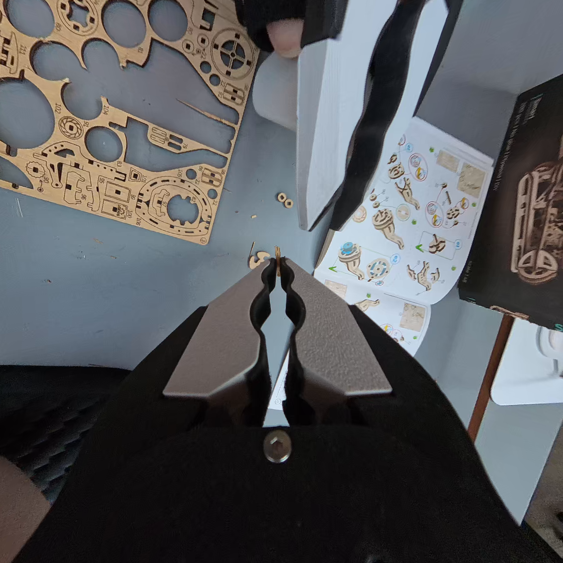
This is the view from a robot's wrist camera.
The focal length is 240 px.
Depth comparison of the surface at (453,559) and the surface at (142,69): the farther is the surface at (142,69).
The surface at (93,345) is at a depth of 19.8 cm.
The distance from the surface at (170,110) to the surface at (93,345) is 19.6 cm.
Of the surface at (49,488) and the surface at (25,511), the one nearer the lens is the surface at (25,511).
